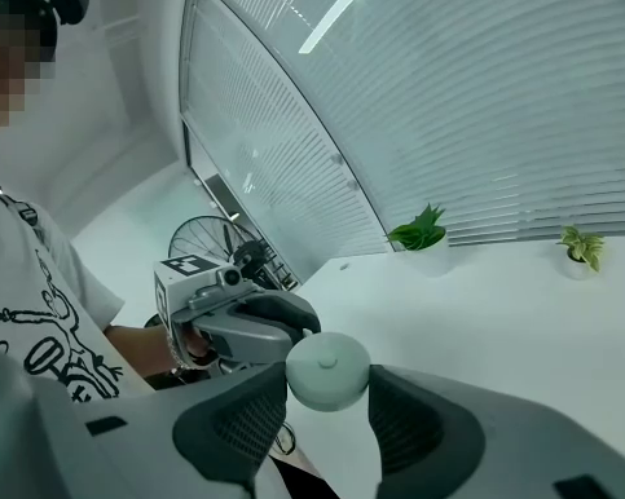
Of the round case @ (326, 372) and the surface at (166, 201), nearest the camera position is the round case @ (326, 372).
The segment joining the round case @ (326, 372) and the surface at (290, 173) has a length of 0.910 m.
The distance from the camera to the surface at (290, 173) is 0.895 m.
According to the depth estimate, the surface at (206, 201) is 2.393 m from the camera.
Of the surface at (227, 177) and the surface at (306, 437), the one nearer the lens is the surface at (306, 437).
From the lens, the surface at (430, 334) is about 0.322 m away.
